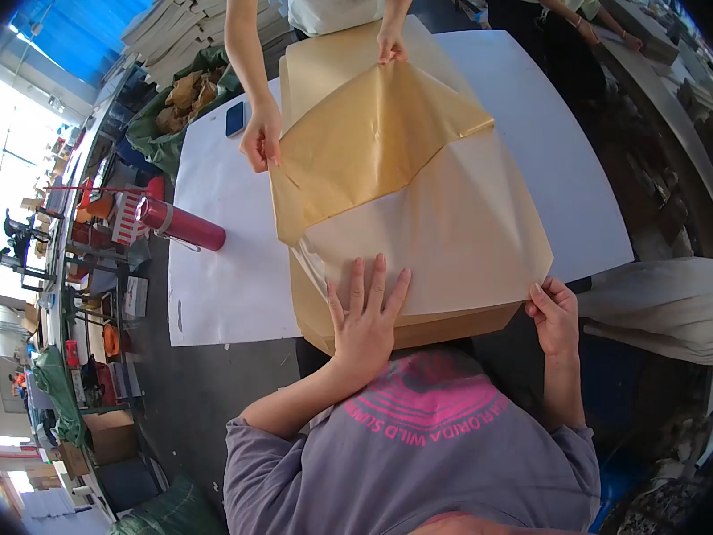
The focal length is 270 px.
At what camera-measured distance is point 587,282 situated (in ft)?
2.86

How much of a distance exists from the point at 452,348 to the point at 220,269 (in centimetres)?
57.2

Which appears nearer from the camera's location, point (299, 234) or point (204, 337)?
point (299, 234)

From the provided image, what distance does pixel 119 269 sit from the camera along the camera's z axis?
5.642ft

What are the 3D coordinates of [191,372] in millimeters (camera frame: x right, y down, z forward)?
(-1072, 690, 1453)

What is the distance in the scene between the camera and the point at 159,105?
1.06 m

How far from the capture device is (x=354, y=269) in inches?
13.98

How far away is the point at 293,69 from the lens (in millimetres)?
601

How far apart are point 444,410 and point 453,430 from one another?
39 millimetres

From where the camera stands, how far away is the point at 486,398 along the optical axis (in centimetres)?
27.7

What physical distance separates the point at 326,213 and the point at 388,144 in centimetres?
16.0

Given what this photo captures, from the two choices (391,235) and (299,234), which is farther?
(391,235)

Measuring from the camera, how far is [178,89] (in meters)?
0.98

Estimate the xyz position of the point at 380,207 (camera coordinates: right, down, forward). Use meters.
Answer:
(0.036, -0.090, 0.401)

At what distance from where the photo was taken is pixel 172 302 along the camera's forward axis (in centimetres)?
66.7

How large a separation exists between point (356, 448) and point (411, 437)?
58mm

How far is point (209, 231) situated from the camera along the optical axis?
610 millimetres

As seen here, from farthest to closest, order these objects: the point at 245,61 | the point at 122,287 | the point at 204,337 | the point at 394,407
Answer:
the point at 122,287 > the point at 204,337 > the point at 245,61 > the point at 394,407

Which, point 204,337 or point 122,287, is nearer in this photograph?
point 204,337

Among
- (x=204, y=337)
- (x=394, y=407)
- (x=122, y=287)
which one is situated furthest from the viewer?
(x=122, y=287)

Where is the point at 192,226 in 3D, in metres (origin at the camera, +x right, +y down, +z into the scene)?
(-0.380, -0.094, 0.547)

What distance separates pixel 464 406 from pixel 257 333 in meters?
0.46

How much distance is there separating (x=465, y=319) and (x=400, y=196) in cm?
22.1
